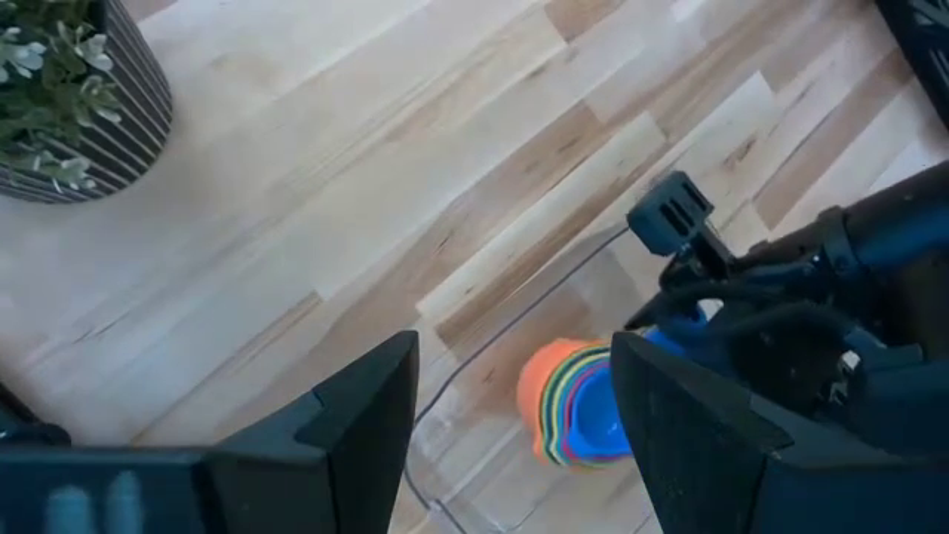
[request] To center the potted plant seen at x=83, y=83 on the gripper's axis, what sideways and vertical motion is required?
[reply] It's 15.9 centimeters to the left and 6.0 centimeters up.
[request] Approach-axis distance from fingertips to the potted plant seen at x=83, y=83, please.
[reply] Estimated 9.5 centimeters.
